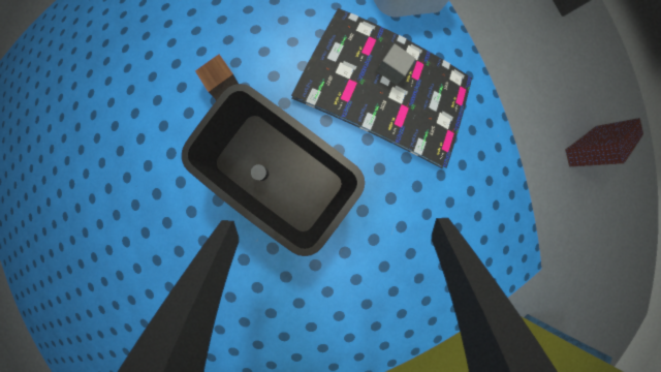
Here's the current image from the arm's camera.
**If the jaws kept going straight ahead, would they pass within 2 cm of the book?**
No

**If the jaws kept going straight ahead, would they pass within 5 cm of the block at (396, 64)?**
No

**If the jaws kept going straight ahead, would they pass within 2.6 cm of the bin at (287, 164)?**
No

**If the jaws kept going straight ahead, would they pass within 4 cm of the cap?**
No

